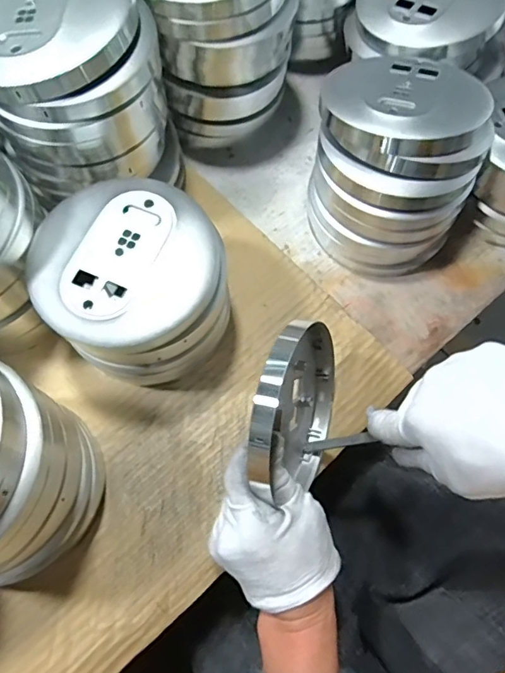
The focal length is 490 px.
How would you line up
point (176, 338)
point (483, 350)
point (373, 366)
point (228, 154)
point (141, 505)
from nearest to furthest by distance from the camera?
point (483, 350)
point (176, 338)
point (141, 505)
point (373, 366)
point (228, 154)

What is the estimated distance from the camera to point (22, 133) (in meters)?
0.363

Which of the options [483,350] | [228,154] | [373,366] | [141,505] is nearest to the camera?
[483,350]

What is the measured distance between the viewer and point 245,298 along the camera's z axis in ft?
1.490

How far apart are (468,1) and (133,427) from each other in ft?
1.593

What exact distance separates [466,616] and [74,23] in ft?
1.658

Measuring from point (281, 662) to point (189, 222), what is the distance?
302 millimetres

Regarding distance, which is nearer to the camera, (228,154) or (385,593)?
(385,593)

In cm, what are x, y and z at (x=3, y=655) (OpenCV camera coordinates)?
(-18.3, 23.5, 36.0)

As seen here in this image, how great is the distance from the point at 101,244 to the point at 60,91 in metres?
0.115

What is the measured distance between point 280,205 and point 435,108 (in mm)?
168

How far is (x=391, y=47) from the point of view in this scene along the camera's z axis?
0.460 meters

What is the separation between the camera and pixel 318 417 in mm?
417

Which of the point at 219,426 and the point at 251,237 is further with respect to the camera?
the point at 251,237

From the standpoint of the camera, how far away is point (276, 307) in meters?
0.451

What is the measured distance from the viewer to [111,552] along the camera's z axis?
1.258 feet

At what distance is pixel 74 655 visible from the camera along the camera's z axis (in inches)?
14.20

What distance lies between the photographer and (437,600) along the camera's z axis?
0.392m

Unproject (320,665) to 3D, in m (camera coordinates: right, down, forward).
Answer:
(0.043, 0.207, 0.307)

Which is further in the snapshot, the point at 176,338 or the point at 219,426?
the point at 219,426

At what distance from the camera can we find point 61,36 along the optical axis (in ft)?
1.059

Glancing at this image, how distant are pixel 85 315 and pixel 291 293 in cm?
19.7

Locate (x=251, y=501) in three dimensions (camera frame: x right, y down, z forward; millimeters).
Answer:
(-1, 103, 306)
